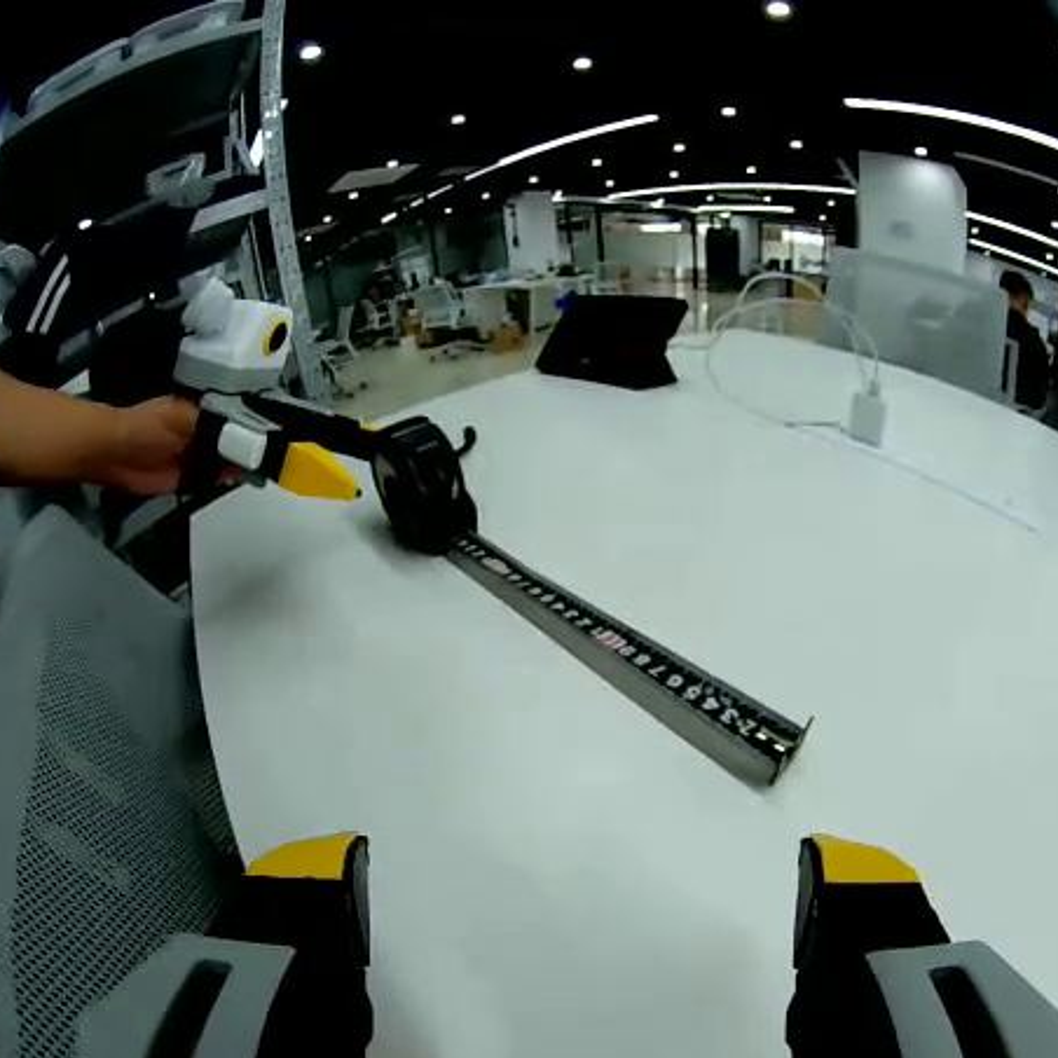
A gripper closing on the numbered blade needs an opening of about 1.1in.
